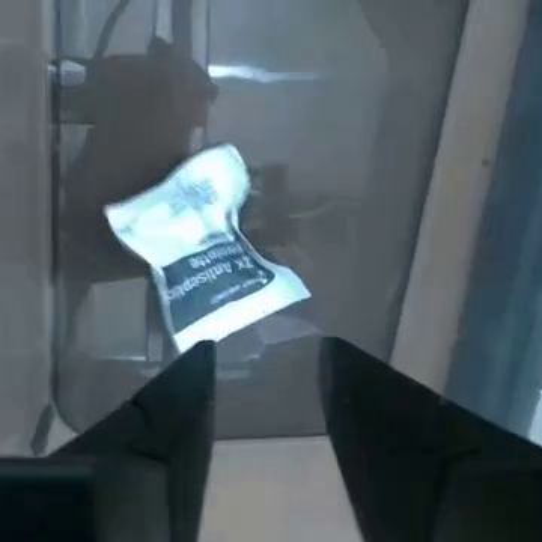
> Checking alignment with the packet seen at 205,270: does the arm go left or right? Answer in JSON.
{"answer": "left"}
> Tell me the along-axis distance from the gripper's tips to the packet seen at 205,270. (Unit: cm) Answer in JSON.
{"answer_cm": 3.4}
> Robot, how far up or down in your own frame do you need to shift to line up with the packet seen at 205,270? (Unit: cm) Answer in JSON. Positive means up.
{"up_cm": 0.8}
